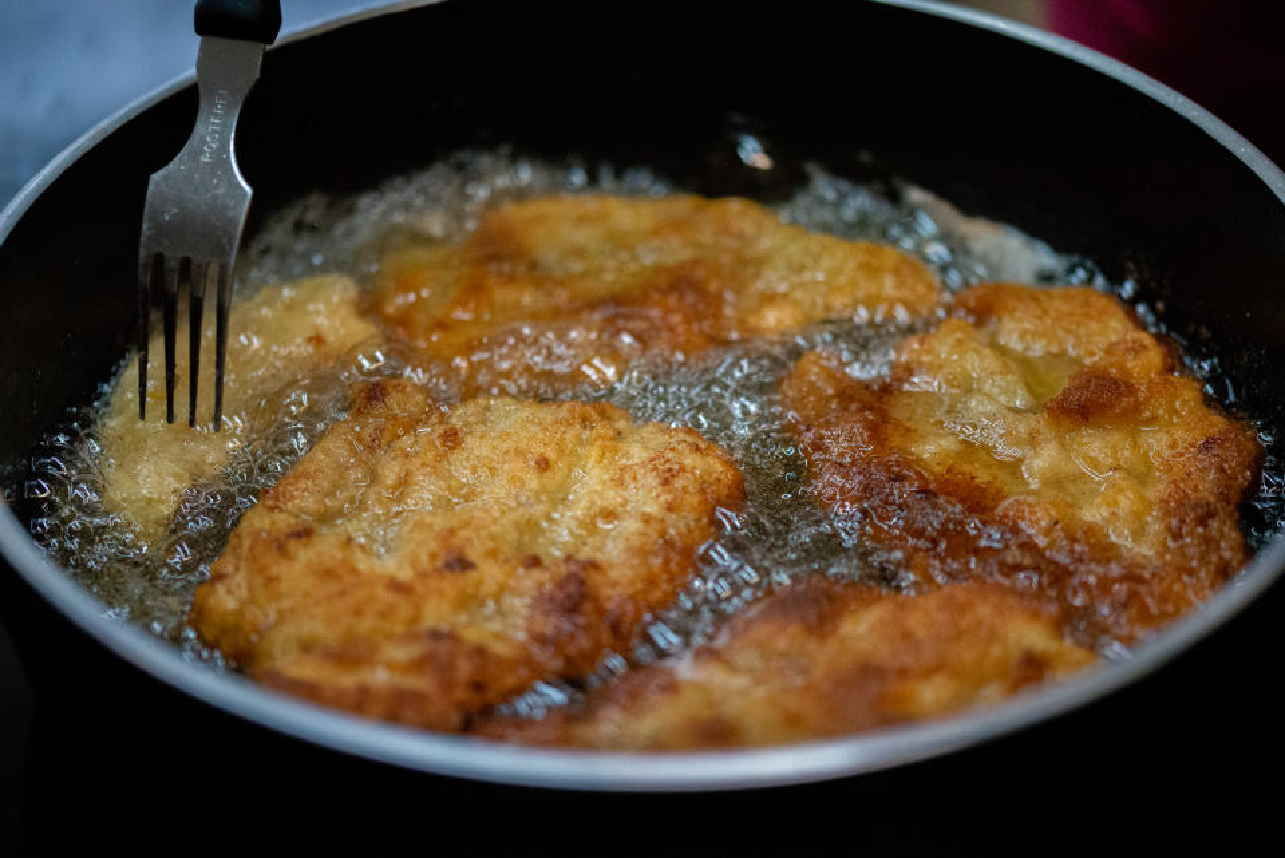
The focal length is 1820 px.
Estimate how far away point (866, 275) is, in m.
0.56
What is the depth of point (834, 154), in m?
0.62
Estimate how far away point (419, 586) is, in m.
0.43
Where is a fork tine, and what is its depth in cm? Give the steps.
Pixel: (143, 315)
Edges: (139, 419), (149, 256)
Apparent size = sqrt((149 - 139)**2 + (419 - 256)**2) = 163 px
Physical size ~ 4.2 cm
Depth = focal length * physical size / apparent size = 1820 * 4.2 / 163 = 46.9 cm
